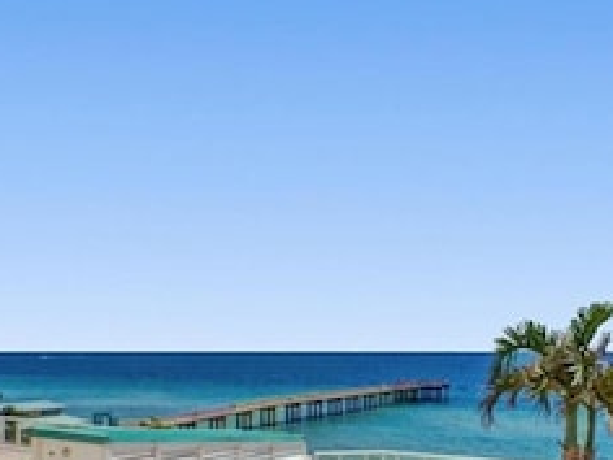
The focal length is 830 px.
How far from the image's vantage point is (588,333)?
10404 mm

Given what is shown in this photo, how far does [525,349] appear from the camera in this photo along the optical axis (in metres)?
10.7

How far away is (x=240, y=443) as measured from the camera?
16.3 m

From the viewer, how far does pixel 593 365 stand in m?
10.1

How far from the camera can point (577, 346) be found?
10306mm

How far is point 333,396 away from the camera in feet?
224

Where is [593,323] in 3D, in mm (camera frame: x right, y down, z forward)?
(3739, 1229, 10401)

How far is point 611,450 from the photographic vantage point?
148 ft

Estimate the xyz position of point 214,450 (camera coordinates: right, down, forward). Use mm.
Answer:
(-1738, 4298, 15854)

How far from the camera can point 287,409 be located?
6447 cm

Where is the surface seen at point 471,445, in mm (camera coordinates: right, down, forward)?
(10619, 13913, 51203)

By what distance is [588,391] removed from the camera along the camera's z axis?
9.91 metres
